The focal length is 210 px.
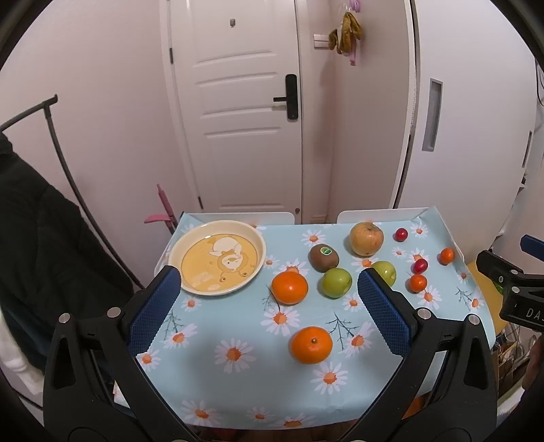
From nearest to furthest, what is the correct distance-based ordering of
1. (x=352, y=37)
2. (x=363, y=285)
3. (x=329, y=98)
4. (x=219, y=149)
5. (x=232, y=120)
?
(x=363, y=285), (x=352, y=37), (x=329, y=98), (x=232, y=120), (x=219, y=149)

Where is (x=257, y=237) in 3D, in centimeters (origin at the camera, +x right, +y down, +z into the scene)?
(-2.6, 6.1, 43.3)

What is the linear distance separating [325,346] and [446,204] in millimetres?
641

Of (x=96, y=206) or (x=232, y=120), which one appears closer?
(x=96, y=206)

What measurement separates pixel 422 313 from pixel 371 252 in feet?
1.134

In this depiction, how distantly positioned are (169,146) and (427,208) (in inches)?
52.36

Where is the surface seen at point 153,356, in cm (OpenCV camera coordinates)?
(-19.3, 24.6, 24.1)

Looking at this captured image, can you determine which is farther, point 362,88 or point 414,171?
point 362,88

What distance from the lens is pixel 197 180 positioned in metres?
1.427

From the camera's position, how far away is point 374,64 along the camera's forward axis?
0.478 meters

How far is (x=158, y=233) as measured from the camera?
105.4 centimetres

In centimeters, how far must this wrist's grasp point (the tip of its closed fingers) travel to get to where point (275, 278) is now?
21.1

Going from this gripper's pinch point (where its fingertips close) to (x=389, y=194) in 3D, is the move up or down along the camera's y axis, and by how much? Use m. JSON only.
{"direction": "up", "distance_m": 0.073}

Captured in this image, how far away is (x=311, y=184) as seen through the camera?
140.5 cm

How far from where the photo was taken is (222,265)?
40.5 centimetres

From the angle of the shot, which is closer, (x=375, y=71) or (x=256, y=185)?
(x=375, y=71)

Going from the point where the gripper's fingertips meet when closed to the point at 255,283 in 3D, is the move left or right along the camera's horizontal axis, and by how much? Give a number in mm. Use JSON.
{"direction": "left", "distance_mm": 26}

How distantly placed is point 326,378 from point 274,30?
137.8 cm

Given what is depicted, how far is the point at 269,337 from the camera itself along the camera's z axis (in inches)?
11.05

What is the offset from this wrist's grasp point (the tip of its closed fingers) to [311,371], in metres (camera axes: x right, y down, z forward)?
(0.059, 0.199, 0.096)

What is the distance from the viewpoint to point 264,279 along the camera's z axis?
37.8cm

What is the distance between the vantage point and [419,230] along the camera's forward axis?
439 mm

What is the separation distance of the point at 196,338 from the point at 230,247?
21.3 centimetres

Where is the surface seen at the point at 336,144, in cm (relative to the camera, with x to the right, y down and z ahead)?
(38.9, -37.6, 115.7)

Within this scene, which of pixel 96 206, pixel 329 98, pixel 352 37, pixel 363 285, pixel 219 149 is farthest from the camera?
pixel 219 149

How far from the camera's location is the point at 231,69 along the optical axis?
0.996 metres

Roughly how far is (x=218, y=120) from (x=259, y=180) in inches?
19.33
